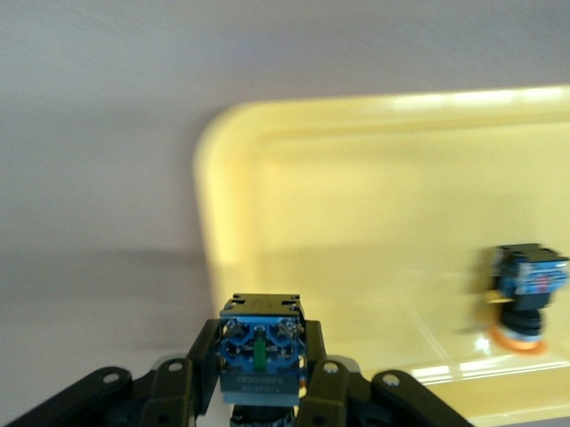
Can you tell me which is farther away, the spot at pixel (x=532, y=267) or the dark blue button at (x=260, y=350)? Answer in a sentence. That would be the spot at pixel (x=532, y=267).
Please identify which of the spot at pixel (x=263, y=69) and the spot at pixel (x=498, y=391) is nearest the camera. Tell me briefly. The spot at pixel (x=263, y=69), it seems.
which one closer to camera, the spot at pixel (x=180, y=204) or the spot at pixel (x=485, y=310)? Answer in a sentence. The spot at pixel (x=180, y=204) is closer.
The spot at pixel (x=201, y=298): how much farther than the spot at pixel (x=119, y=72)? Measure in meters. Tell me briefly. 0.054 m.
